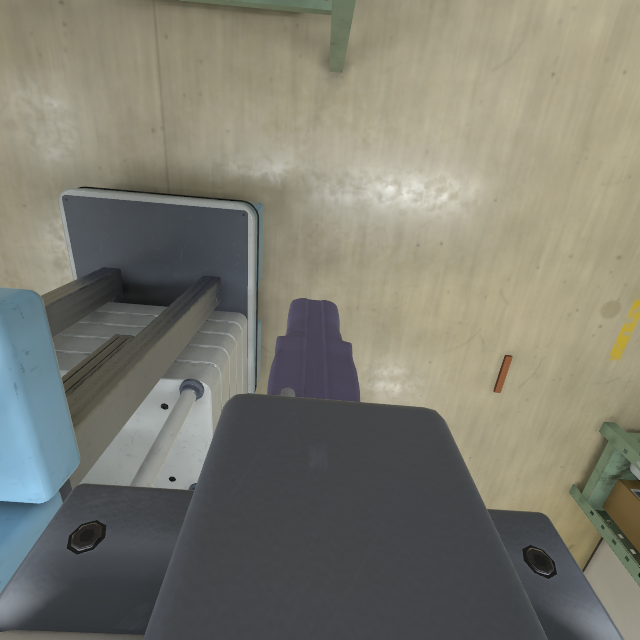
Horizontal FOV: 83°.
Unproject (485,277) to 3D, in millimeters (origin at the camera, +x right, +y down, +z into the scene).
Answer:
(600, -154, 1302)

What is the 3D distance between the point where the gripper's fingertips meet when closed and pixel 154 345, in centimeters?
59.1

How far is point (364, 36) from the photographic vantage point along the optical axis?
1.027 metres

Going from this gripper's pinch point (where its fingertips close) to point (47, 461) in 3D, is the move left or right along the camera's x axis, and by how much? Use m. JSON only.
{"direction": "left", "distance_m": 0.208}

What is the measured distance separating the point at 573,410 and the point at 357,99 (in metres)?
1.494

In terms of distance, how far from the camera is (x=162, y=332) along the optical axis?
2.365ft

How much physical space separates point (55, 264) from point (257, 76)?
966mm

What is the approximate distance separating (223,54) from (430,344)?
1.186 m

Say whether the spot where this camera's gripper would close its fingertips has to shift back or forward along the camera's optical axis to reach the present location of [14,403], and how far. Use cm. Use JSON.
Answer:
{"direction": "forward", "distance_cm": 7.9}

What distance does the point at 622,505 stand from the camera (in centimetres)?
150.8

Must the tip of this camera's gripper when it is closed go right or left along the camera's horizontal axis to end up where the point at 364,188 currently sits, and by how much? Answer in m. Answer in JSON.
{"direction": "right", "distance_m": 0.151}

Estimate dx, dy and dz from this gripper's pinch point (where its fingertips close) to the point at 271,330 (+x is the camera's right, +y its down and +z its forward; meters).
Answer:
(-0.186, 0.043, 1.229)

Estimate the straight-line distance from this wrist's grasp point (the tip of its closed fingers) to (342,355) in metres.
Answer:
0.049

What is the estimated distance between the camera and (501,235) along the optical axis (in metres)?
1.242

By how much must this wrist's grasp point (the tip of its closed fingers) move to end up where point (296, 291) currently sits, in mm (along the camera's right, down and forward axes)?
(-84, -104, 1165)

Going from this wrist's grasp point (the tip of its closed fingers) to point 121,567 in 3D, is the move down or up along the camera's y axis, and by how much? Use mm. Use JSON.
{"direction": "down", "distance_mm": 35}

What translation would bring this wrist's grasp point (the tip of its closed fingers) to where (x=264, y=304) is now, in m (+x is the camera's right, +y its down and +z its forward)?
(-0.206, -0.056, 1.187)

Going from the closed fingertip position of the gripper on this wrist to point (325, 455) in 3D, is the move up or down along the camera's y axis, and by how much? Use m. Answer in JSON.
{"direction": "down", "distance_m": 0.018}

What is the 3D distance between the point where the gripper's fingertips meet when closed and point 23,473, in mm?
269

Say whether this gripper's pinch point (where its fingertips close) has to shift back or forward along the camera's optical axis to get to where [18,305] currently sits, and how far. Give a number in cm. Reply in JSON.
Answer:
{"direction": "forward", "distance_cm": 7.3}
